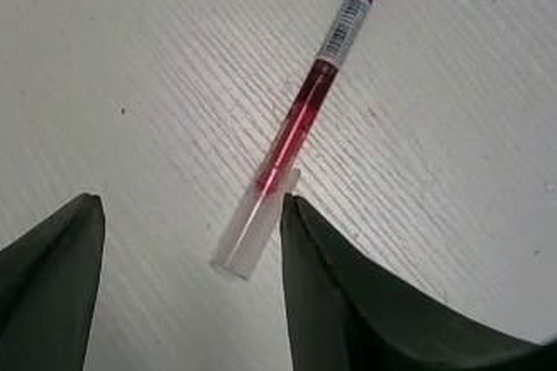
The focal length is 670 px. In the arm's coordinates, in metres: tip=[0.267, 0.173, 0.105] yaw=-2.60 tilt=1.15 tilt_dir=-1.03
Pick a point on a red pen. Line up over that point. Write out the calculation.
Red pen: at (242, 243)
Spot straight below the gripper: (202, 252)
Offset right in the picture ~ 0.014 m
Offset up in the picture ~ 0.003 m
Picture right, in the arm's axes = (cos(yaw), sin(yaw)) = (cos(-2.60), sin(-2.60)) = (-0.857, -0.516)
Picture up, in the arm's axes = (-sin(yaw), cos(yaw)) = (0.516, -0.857)
Move = offset right * picture right + offset up * picture up = 0.014 * (-0.857, -0.516) + 0.003 * (0.516, -0.857) = (-0.010, -0.010) m
Goal = tip + move = (0.267, 0.173) + (-0.010, -0.010) = (0.257, 0.163) m
Length of the move = sqrt((-0.010)**2 + (-0.010)**2) = 0.014 m
Lined up before the move (within 0.02 m)? 0.014 < 0.02, so yes
